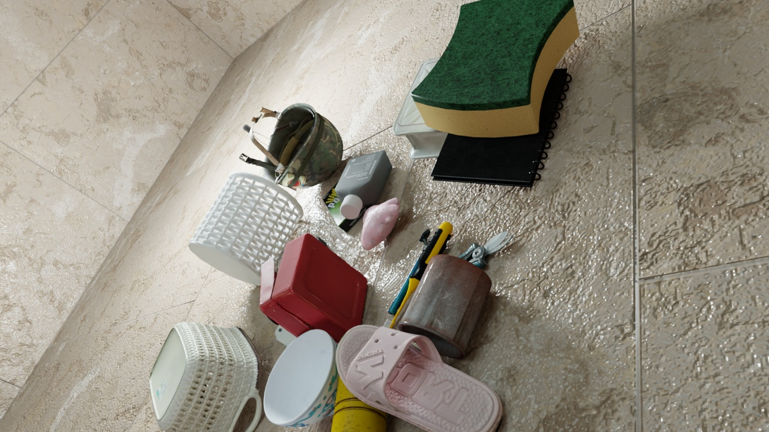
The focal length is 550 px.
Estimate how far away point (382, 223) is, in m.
0.952
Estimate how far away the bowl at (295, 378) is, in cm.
80.9
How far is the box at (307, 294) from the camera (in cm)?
88.3
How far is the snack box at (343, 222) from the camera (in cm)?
115.1
